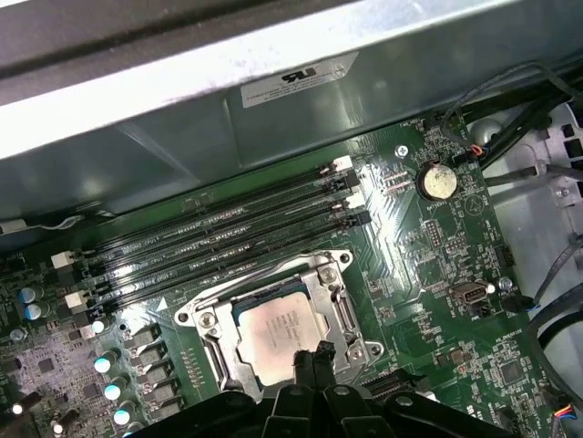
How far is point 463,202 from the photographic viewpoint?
0.216m

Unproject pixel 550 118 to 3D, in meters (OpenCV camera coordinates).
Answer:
(0.169, -0.069, 0.231)

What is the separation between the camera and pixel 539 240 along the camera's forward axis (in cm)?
23.6

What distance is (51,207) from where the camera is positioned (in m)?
0.149

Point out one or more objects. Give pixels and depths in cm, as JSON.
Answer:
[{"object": "cpu", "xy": [274, 331], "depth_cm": 19.5}]

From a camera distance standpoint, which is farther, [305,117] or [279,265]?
[279,265]

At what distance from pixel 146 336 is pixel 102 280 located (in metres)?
0.037

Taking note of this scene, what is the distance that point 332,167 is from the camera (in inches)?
7.54

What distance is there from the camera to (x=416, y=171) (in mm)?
213

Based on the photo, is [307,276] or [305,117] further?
[307,276]

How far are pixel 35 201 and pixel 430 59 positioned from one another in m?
0.148

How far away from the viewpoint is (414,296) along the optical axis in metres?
0.212

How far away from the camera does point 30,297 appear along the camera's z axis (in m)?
0.182

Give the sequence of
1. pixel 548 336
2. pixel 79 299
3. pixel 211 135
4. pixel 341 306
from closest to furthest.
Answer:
pixel 211 135 < pixel 79 299 < pixel 341 306 < pixel 548 336

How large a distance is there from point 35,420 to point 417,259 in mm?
228

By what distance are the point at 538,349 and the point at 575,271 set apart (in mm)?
66

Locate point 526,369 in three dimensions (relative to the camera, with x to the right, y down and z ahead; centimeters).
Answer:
(14.6, 8.9, 22.0)

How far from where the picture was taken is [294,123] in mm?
138
